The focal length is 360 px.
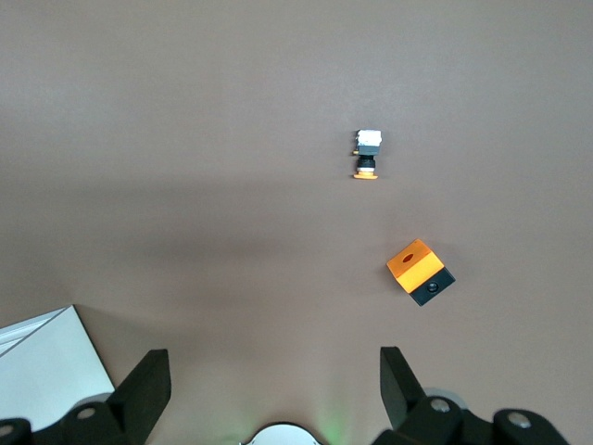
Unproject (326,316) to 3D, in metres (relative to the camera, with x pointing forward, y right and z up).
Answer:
(0.669, 0.052, -0.173)

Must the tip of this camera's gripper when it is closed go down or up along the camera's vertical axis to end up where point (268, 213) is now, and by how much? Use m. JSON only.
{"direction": "up", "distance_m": 0.077}

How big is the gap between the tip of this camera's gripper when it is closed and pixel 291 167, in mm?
465

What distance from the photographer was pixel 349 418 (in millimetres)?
727

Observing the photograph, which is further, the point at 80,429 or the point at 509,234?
the point at 509,234

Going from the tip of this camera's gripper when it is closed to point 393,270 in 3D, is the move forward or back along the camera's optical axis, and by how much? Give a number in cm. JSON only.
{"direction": "forward", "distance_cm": 43.4}

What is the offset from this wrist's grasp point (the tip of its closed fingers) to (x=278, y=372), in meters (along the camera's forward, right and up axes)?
(0.539, -0.029, -0.232)

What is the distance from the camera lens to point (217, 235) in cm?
63.4

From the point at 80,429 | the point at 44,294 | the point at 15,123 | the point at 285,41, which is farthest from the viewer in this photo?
the point at 44,294

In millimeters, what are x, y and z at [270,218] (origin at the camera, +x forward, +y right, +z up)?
(624, -50, 10)

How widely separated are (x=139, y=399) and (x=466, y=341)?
68.5cm

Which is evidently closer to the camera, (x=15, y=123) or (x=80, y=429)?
(x=80, y=429)

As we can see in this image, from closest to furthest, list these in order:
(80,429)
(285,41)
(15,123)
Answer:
(80,429), (285,41), (15,123)

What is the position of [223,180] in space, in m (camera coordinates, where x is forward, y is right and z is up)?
(0.610, -0.127, 0.074)

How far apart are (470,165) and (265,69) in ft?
1.210

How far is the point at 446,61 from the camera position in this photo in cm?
55.4

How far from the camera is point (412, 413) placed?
10.5 cm

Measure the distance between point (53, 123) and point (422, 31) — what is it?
0.614 m

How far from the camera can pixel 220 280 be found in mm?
655

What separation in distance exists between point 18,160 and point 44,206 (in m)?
0.086

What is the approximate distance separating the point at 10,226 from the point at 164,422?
1.585 feet

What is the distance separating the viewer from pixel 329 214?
62.0 cm

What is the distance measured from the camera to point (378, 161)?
0.596 m

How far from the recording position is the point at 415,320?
26.17 inches

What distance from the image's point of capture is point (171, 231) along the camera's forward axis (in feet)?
2.079

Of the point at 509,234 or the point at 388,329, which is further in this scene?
the point at 388,329

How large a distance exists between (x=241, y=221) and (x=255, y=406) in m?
0.388
